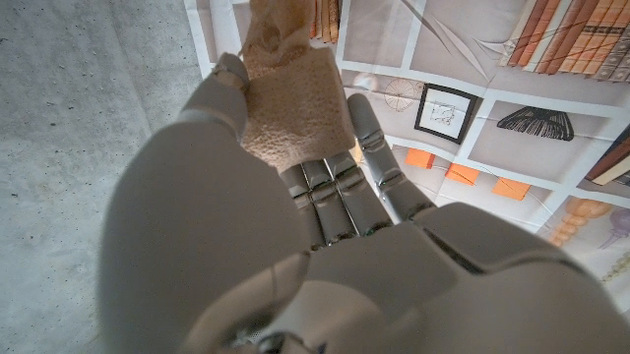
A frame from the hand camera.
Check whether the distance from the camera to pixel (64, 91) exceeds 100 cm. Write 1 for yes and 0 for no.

0

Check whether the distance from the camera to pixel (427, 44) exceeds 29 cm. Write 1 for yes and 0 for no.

1

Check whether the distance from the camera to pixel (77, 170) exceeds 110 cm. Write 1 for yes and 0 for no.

0

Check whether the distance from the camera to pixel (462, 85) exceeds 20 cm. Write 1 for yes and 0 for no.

1

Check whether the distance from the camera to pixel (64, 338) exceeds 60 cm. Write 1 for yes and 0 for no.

1

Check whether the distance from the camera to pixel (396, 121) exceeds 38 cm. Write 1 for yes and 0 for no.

1

